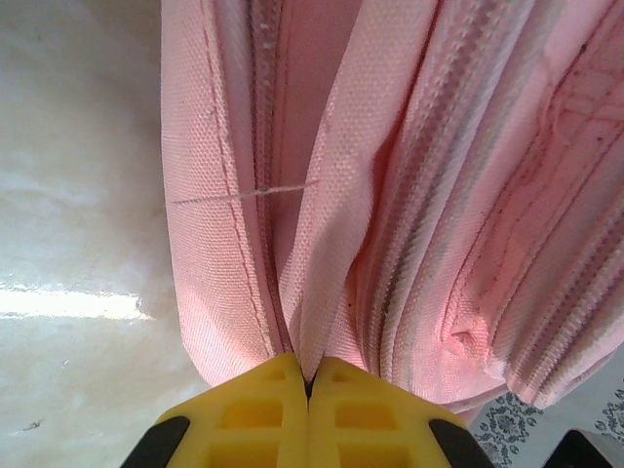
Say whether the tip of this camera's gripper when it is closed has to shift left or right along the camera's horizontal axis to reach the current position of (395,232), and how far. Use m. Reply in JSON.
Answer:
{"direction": "right", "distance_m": 0.018}

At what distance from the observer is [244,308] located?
99mm

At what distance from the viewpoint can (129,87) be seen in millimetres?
127

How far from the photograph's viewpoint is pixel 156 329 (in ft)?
0.574

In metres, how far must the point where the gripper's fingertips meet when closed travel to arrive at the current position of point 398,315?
0.027

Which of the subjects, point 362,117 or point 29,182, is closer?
point 362,117

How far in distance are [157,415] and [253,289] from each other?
0.145 meters

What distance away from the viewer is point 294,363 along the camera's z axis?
0.283ft

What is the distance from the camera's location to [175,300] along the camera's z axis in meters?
0.175

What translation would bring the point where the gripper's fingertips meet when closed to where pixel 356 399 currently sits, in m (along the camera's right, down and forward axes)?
(0.009, -0.004, -0.022)

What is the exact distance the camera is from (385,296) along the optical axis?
3.54 inches

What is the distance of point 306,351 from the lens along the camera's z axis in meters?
0.077

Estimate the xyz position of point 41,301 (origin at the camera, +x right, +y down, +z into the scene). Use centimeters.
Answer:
(-9.5, 2.3, 13.6)

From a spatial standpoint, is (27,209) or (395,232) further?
(27,209)

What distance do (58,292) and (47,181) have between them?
1.66 inches

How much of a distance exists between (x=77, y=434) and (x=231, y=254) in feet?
0.463

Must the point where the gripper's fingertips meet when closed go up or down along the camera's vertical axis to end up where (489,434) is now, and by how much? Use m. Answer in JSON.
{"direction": "down", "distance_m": 0.326}

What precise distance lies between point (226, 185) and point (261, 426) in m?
0.052

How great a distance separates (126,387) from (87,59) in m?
0.140

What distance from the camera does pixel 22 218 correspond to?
0.122 m

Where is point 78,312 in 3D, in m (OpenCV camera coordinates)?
(-0.088, 0.029, 0.147)

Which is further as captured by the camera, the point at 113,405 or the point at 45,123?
the point at 113,405

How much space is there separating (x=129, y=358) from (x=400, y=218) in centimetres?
14.7

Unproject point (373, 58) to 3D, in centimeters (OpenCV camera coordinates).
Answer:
(1.1, -2.9, 6.2)

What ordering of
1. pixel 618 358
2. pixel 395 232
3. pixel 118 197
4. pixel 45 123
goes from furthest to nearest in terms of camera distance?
pixel 618 358 → pixel 118 197 → pixel 45 123 → pixel 395 232

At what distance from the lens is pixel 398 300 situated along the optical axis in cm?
9.1

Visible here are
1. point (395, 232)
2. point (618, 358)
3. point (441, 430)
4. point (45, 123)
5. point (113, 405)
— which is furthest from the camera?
point (618, 358)
